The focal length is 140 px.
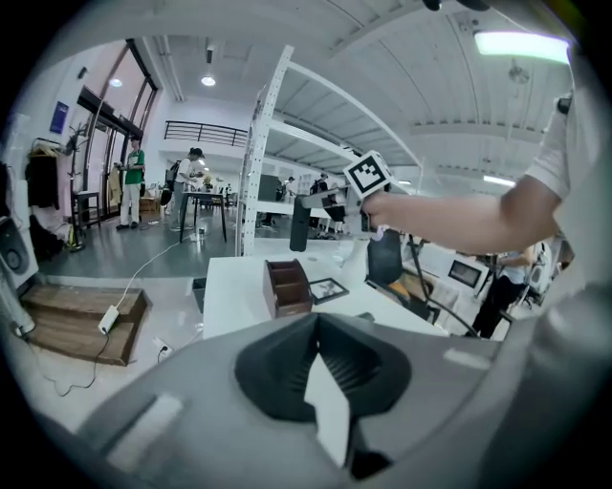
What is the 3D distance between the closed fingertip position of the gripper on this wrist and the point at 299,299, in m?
0.311

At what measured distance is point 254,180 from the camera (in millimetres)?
639

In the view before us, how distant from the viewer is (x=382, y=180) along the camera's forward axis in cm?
22.6

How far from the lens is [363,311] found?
431 mm

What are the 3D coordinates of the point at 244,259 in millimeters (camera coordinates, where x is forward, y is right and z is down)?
(657, -332, 83)

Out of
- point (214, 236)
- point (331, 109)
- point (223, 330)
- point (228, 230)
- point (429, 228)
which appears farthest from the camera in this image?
point (228, 230)

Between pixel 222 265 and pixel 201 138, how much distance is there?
6.065m

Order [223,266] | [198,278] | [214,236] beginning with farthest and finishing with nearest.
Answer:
[214,236], [198,278], [223,266]

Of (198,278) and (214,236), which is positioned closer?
(198,278)

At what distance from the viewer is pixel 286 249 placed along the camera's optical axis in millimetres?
1163

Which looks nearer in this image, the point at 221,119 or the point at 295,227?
the point at 295,227

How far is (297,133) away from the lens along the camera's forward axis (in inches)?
25.94

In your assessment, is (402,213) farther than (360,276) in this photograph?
No

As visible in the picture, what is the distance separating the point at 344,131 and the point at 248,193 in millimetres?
1250

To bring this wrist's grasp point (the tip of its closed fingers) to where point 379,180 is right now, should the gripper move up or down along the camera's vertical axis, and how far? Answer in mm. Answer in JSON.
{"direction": "up", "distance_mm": 162}

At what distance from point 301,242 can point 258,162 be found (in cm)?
52.2

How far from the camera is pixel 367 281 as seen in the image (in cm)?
95.4

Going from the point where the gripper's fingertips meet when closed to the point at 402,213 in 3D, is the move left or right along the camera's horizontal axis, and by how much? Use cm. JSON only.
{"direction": "right", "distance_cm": 16.1}

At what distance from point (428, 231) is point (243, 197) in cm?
117.7

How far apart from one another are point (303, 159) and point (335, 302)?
1200mm

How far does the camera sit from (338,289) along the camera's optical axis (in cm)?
52.5

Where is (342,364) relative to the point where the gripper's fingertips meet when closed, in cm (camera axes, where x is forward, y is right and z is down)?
(-3.1, 1.2, 2.9)

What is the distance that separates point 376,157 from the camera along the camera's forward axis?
0.712 feet

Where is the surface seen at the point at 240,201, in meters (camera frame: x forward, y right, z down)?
(1.115, -0.609, -0.339)

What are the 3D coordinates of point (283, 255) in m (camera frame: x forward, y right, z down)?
(0.785, -0.163, 0.074)

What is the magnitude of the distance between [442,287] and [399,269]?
1.417 ft

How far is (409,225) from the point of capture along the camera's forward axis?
9.66 inches
